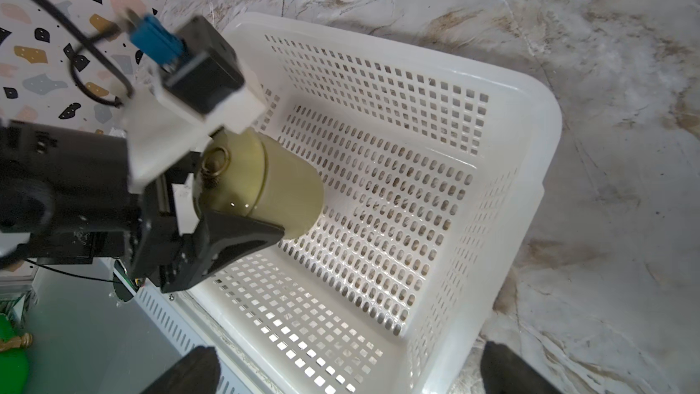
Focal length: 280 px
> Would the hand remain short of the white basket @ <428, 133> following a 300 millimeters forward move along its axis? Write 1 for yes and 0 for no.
0
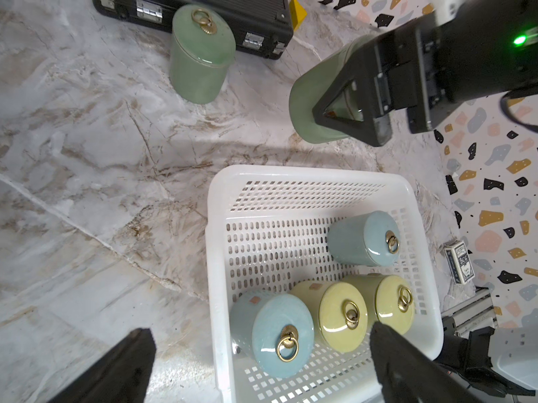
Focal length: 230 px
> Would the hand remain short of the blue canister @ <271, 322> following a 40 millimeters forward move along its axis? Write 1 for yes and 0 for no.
1
